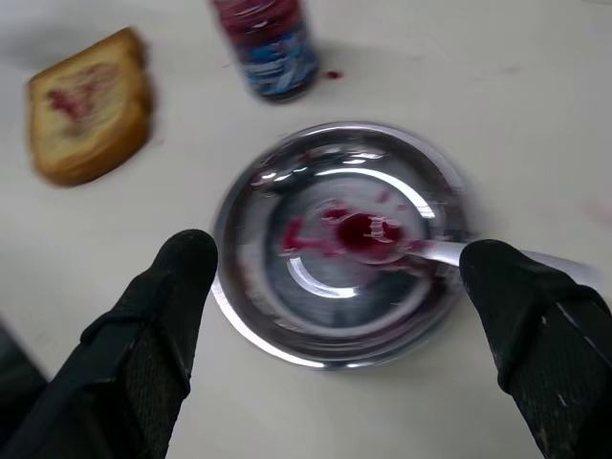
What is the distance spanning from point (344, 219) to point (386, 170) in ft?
0.128

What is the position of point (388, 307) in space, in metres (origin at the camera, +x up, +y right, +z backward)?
(-0.038, 0.042, -0.182)

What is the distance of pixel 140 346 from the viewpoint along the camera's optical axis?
2.44 inches

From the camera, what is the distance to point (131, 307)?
0.224 feet

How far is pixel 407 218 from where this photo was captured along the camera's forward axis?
208mm

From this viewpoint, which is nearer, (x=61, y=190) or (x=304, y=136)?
(x=304, y=136)

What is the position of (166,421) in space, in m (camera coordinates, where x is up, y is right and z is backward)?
(-0.035, -0.025, -0.069)

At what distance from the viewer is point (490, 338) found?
3.43 inches

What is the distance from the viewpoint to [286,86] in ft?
0.889

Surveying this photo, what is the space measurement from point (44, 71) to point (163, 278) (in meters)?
0.381

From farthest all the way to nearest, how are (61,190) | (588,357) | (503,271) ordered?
(61,190) > (503,271) > (588,357)

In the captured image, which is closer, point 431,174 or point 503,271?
point 503,271

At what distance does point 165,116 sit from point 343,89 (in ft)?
0.478

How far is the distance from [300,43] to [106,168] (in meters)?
0.176

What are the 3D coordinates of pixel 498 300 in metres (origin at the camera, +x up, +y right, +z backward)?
(-0.016, 0.043, -0.082)

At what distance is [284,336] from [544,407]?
13.3cm

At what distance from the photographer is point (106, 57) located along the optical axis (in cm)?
33.4

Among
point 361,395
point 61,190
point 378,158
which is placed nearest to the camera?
point 361,395

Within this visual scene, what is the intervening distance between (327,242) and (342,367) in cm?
7.2

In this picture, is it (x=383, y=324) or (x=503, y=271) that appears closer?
(x=503, y=271)

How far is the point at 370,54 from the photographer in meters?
0.280

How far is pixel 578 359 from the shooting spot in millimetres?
61

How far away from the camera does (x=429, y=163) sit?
0.672 feet
